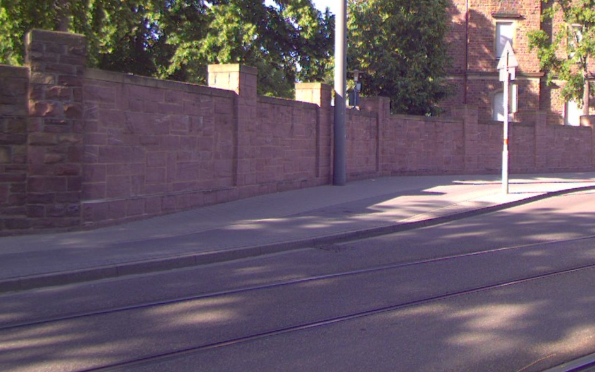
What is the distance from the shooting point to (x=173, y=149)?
1134cm

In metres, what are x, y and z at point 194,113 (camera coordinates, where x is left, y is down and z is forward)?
(1.92, -1.32, 11.79)

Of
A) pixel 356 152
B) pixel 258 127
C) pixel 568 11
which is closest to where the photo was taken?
pixel 258 127

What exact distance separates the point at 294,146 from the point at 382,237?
21.2 feet

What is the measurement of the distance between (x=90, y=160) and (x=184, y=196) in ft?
7.61

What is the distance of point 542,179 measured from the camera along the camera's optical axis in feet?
66.2

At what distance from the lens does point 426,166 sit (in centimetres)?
2264

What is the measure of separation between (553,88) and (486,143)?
21262 mm

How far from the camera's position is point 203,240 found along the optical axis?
8493 millimetres

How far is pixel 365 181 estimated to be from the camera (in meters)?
17.1

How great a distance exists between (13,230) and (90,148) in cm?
150

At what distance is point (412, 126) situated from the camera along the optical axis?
22.3 m

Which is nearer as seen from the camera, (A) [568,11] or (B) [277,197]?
(B) [277,197]

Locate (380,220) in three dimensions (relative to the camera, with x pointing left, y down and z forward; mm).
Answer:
(-1419, 571, 10585)

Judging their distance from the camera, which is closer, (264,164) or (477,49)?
(264,164)

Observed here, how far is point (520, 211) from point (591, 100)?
34.9 m

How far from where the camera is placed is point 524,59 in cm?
4198

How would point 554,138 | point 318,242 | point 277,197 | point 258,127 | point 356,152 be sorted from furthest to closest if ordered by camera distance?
point 554,138 → point 356,152 → point 258,127 → point 277,197 → point 318,242

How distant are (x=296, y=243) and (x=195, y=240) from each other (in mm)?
1467

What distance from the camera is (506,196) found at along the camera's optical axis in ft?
49.0

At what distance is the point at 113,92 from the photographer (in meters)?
9.91

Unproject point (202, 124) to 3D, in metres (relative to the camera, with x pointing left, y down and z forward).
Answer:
(1.81, -1.15, 12.06)

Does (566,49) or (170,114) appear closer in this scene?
(170,114)
